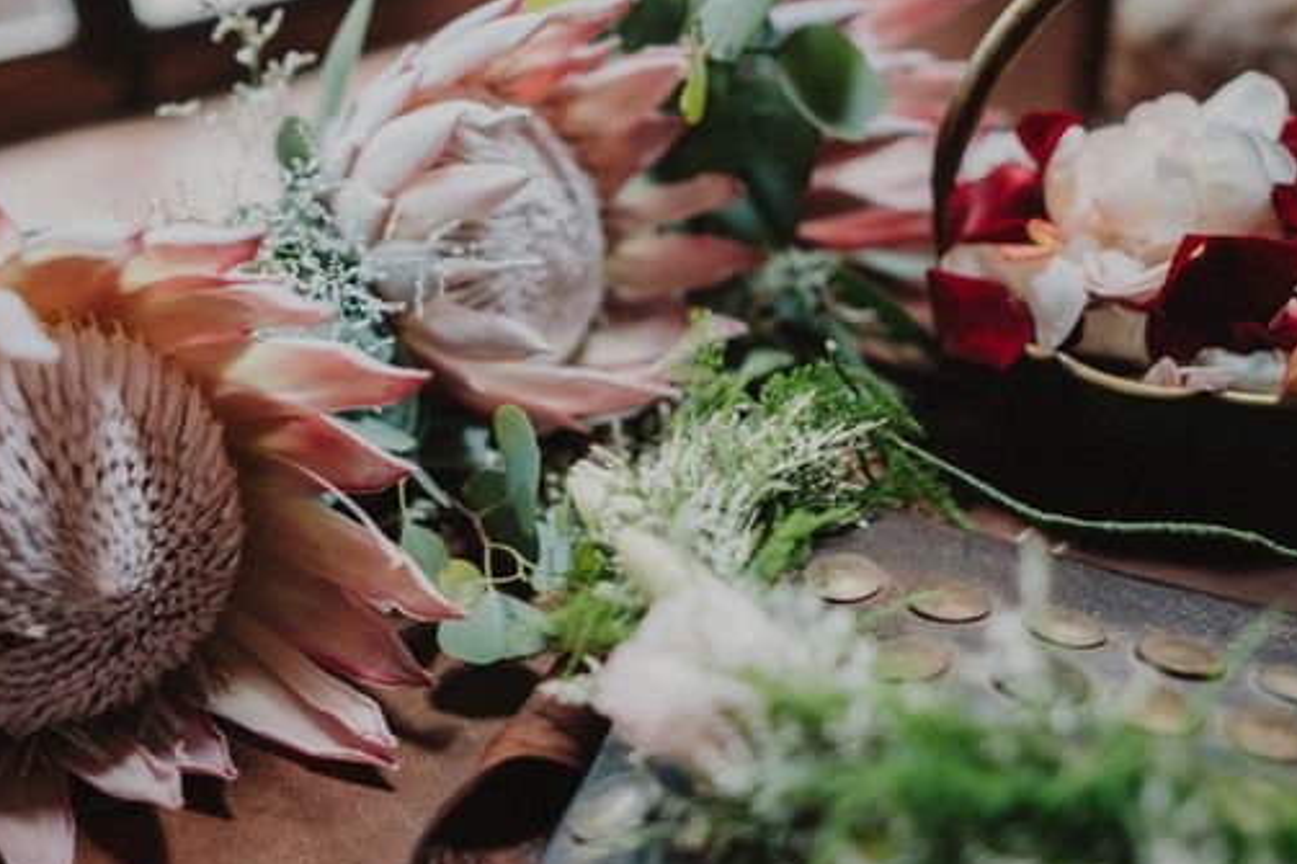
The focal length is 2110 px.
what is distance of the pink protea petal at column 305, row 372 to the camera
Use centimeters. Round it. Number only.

51

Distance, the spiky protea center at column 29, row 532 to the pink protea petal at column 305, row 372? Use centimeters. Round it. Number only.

8

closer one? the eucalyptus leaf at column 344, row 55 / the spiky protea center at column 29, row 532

spiky protea center

